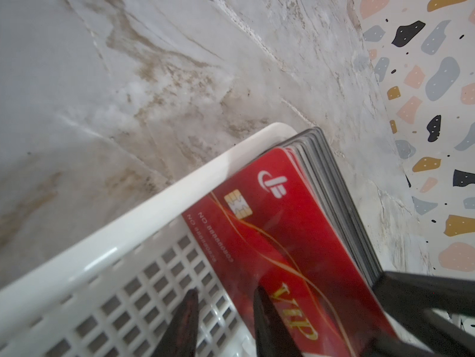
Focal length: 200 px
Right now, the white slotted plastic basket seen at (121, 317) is 0.044 metres from the gripper tips.
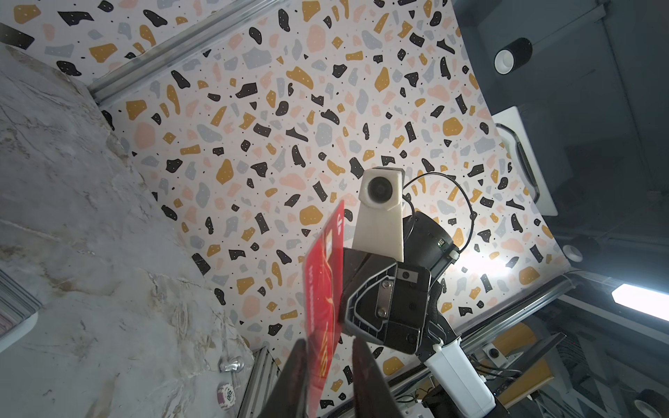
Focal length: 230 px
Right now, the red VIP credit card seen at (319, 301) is 0.020 metres from the gripper tips.
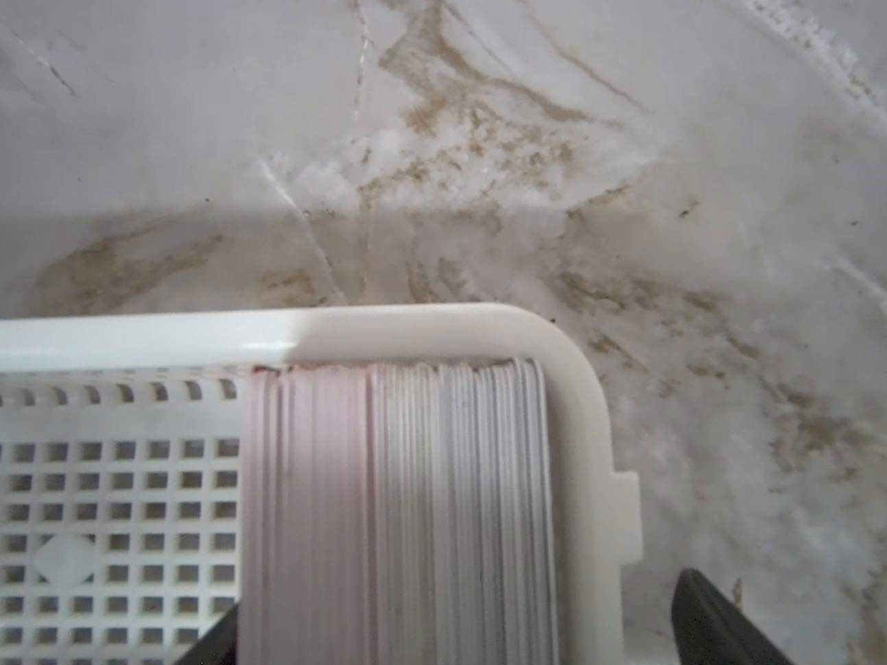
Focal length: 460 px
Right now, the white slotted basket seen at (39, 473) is 0.125 metres from the gripper tips.
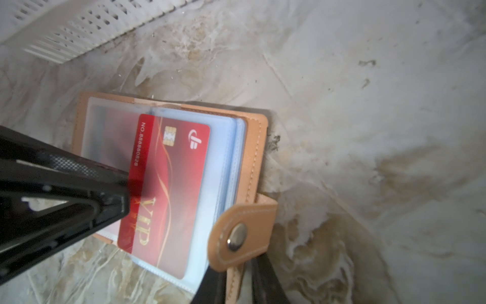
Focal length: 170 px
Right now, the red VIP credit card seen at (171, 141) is 0.071 metres from the gripper tips.
